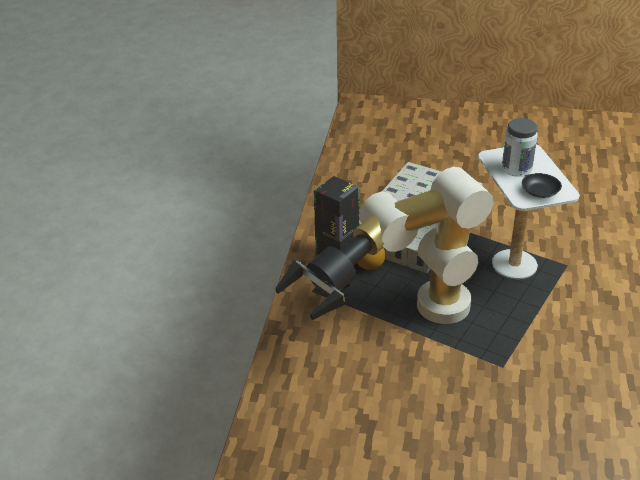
The box at x=335, y=213 has a depth from the camera of 6 ft.
In the depth comparison of the spot at x=399, y=189 and the jar at x=519, y=147, the closer one is the jar at x=519, y=147.
In camera coordinates, the bowl at x=541, y=185 has a depth of 6 ft.
